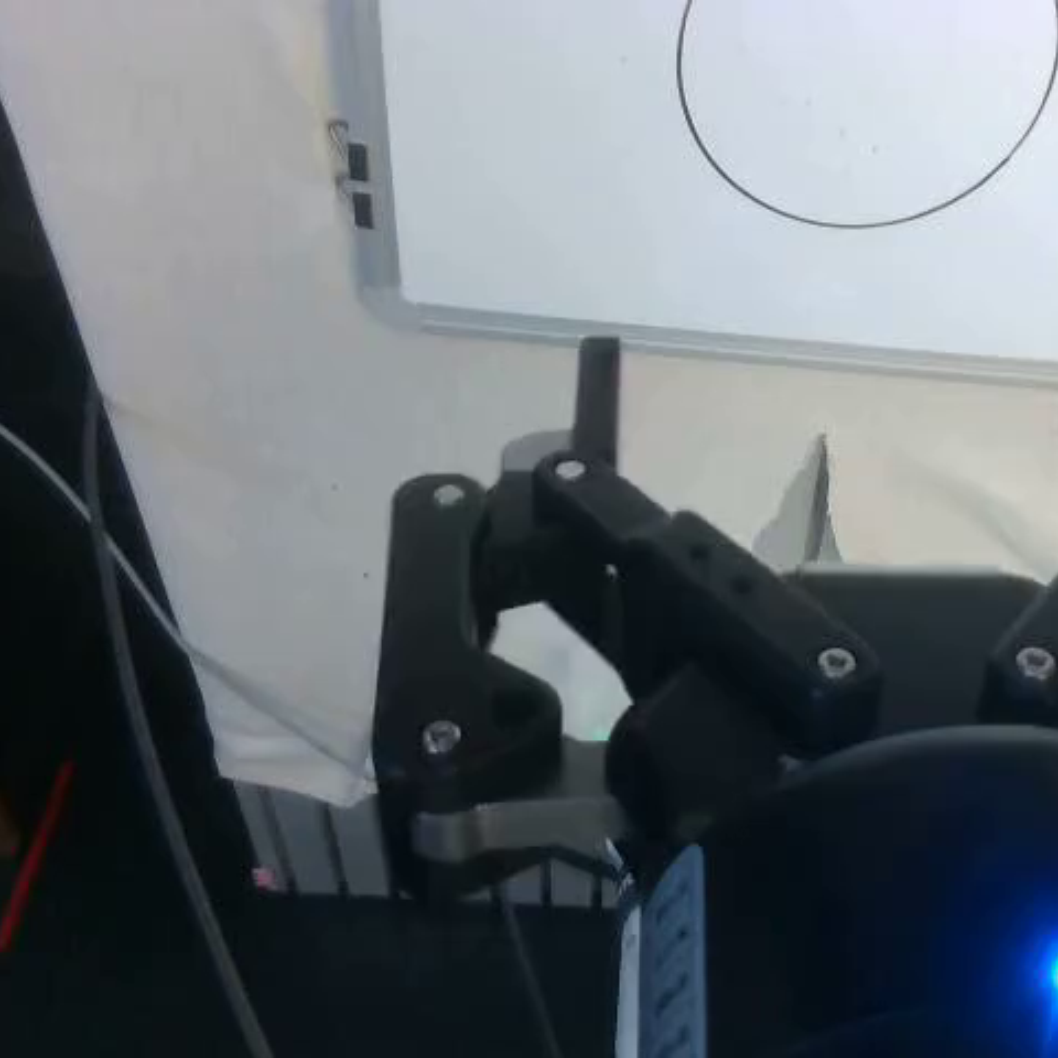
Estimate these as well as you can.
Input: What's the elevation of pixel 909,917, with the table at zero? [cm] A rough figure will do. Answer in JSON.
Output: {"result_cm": 47}
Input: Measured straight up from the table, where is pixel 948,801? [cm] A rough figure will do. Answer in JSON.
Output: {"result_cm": 46}
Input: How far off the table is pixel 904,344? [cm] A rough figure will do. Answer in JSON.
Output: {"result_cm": 0}
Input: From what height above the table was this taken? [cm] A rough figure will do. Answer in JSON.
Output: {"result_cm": 52}
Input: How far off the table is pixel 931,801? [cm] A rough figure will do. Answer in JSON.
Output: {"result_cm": 46}
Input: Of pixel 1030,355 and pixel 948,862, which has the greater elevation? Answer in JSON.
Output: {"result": "pixel 948,862"}
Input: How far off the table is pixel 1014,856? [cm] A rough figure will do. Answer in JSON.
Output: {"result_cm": 46}
